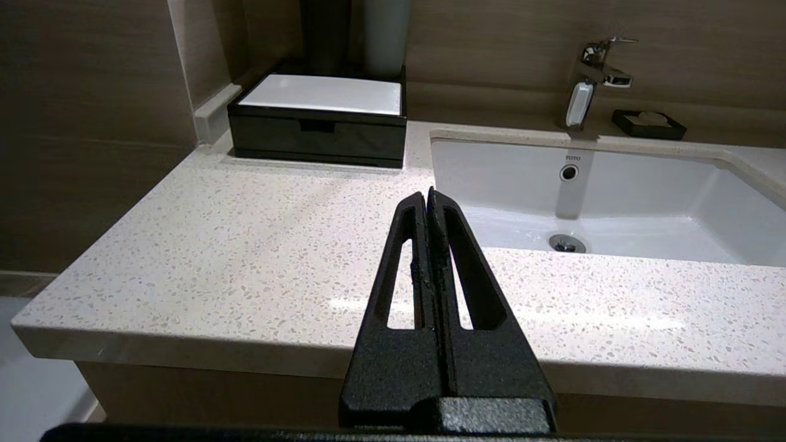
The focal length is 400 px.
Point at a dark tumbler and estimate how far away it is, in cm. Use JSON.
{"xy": [328, 32], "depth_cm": 57.8}
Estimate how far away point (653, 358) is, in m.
0.289
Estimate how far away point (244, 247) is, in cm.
36.6
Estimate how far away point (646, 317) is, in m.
0.324
